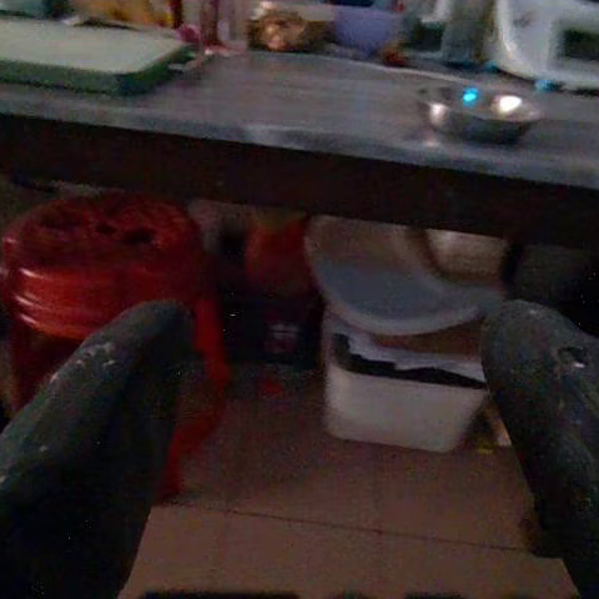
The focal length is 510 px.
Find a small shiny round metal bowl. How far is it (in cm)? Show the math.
Location: (504, 119)
Edge pixels: (419, 107), (537, 121)
Size in pixels = √((537 − 419)² + (121 − 107)²) = 119 px
True size ≈ 11.3 cm
Distance = focal length × true size ÷ size in pixels = 510 × 11.3 ÷ 119 = 48.4 cm
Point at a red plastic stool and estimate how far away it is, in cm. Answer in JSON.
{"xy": [82, 258], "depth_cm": 70.1}
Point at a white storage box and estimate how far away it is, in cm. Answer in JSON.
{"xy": [421, 414], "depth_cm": 99.9}
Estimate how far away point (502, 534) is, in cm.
90.2
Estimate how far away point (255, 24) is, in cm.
77.5
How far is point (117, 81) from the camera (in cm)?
48.5
